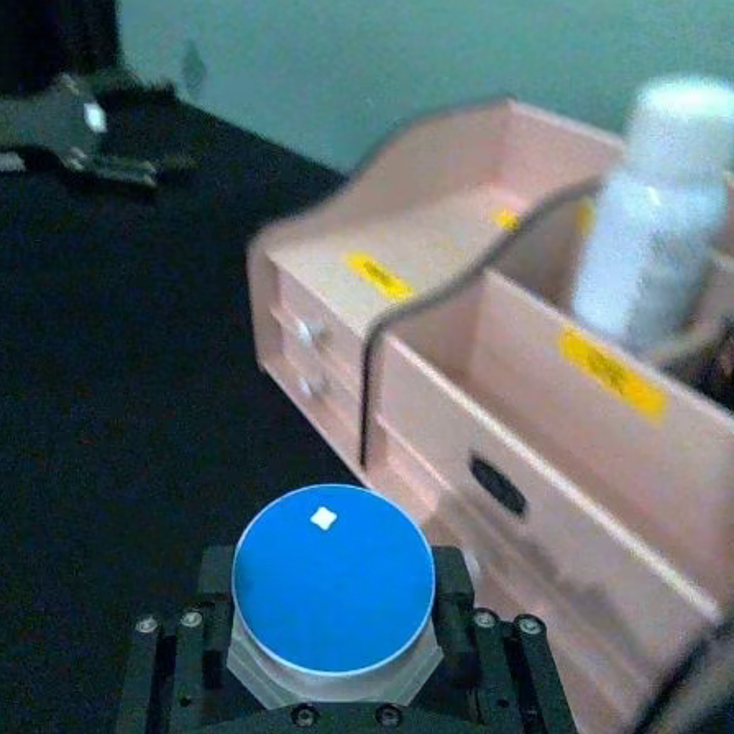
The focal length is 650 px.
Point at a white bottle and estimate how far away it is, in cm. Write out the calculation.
Location: (662, 201)
Edge pixels: (618, 341), (705, 79)
Apparent size = √((705 − 618)² + (341 − 79)²) = 276 px
Real size ≈ 9.8 cm
Depth = focal length × real size ÷ apparent size = 650 × 9.8 ÷ 276 = 23.1 cm
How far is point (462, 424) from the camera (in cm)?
25.4
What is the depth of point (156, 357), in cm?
43.0
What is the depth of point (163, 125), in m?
0.81
